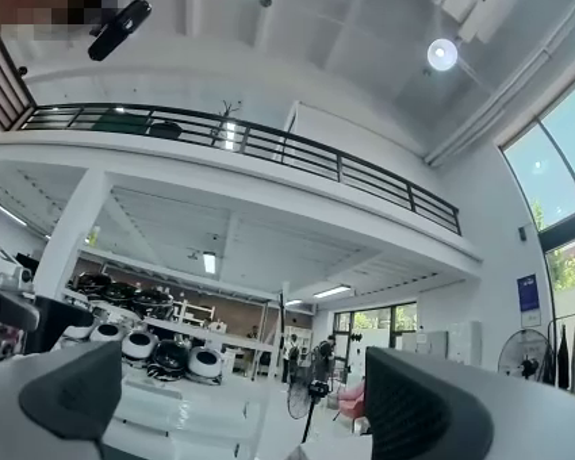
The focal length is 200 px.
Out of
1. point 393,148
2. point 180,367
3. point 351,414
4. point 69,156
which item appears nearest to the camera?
point 180,367

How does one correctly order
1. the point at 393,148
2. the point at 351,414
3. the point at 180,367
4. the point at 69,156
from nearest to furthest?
1. the point at 180,367
2. the point at 69,156
3. the point at 351,414
4. the point at 393,148

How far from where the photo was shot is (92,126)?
1.818 m

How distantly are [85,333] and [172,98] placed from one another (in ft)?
17.672

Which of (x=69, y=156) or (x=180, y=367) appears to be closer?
(x=180, y=367)

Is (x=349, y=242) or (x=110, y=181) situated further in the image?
(x=349, y=242)

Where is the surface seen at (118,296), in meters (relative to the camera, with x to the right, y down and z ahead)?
(-1.355, 0.531, 1.217)

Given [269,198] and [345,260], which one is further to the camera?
[345,260]

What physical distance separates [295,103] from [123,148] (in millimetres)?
2719

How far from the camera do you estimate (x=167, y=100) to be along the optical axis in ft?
13.659

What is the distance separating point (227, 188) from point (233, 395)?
5.741 ft

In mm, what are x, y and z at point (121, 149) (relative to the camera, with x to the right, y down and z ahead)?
(-1657, -896, 1590)

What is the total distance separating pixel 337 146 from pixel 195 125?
1994 mm

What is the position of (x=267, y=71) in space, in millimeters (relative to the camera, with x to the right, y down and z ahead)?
(-224, -2730, 3045)

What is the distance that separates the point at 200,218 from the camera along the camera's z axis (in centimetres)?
259.4

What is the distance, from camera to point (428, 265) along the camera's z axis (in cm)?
242.6

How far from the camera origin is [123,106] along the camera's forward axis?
206.3 cm

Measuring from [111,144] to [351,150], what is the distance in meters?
3.108

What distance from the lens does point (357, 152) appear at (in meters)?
3.047

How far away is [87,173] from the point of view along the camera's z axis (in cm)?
134.1

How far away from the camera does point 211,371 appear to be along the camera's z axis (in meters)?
1.227

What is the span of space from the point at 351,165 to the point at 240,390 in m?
2.806

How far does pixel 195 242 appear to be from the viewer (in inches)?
130.28
